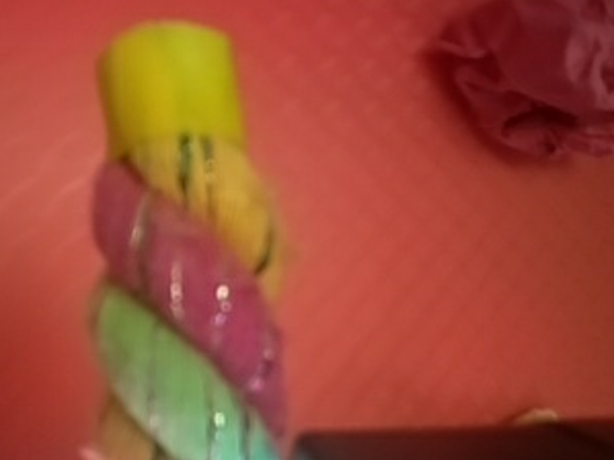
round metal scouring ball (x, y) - round metal scouring ball not visible
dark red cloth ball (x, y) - (x=553, y=62)
